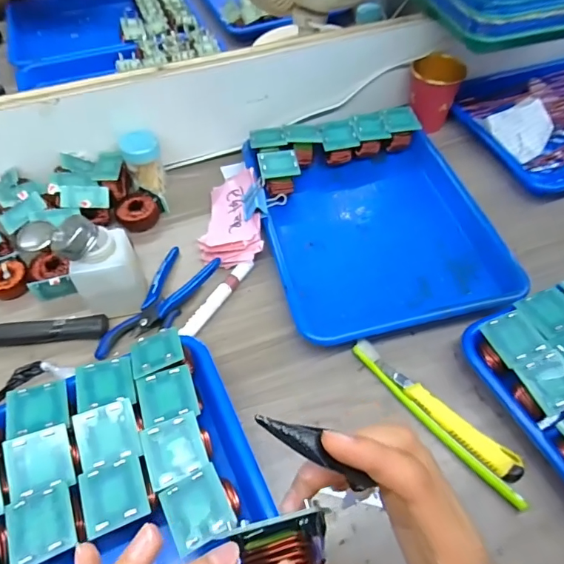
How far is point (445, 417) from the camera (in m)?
0.398
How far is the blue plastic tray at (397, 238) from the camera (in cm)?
52.1
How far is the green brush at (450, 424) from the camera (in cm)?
39.6
